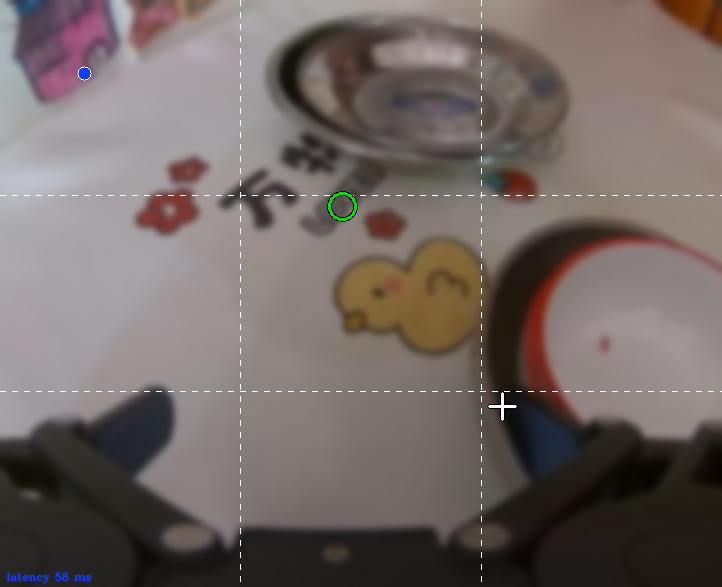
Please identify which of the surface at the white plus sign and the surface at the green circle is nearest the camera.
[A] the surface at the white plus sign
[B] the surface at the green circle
A
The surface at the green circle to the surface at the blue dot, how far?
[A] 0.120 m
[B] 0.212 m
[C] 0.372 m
B
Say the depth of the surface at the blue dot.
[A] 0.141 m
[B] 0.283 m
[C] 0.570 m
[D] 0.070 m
B
